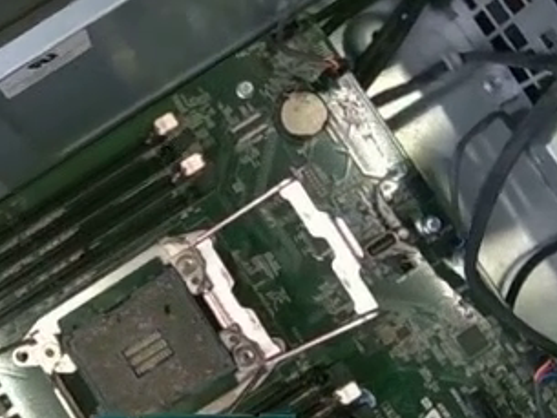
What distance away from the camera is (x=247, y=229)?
32.1cm

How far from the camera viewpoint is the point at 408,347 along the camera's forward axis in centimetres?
32.7

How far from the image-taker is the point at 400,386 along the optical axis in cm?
32.4

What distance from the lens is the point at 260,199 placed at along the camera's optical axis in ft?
1.050

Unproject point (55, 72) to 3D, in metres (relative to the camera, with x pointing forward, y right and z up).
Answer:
(0.218, -0.069, 0.043)

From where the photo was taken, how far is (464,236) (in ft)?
1.094

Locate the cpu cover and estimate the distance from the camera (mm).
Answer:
(307, 263), 324 mm

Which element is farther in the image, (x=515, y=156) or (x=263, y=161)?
(x=263, y=161)

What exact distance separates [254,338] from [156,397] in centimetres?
4.9

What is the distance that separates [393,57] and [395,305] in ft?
0.385

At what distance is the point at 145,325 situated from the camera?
0.307 m

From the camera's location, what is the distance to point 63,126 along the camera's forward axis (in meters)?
0.275

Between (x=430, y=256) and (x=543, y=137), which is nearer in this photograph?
(x=543, y=137)

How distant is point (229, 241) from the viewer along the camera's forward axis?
31.9cm

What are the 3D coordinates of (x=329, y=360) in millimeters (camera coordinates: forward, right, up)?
(320, 21, -66)

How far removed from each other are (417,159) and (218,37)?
11.2 cm

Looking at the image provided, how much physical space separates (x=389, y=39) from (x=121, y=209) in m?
0.146

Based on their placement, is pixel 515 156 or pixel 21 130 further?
pixel 515 156
